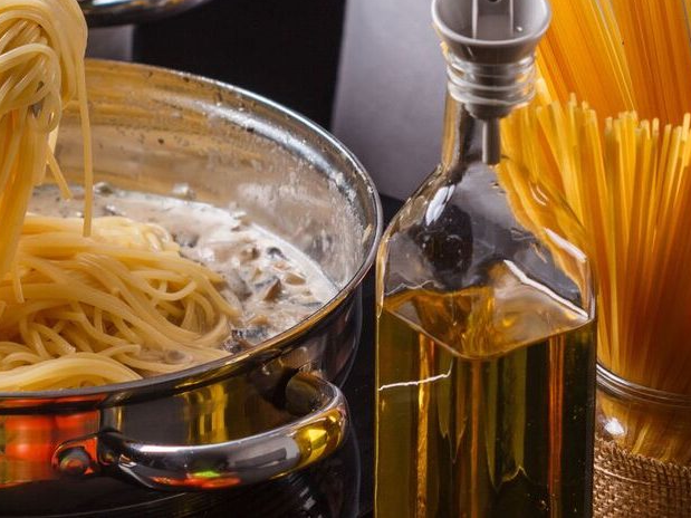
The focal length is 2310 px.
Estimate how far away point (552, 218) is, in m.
0.72
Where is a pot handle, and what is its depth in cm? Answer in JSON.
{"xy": [222, 454], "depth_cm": 74.4}
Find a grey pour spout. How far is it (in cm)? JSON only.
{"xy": [491, 41], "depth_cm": 66.2}
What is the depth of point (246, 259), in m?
0.97
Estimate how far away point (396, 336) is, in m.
0.72
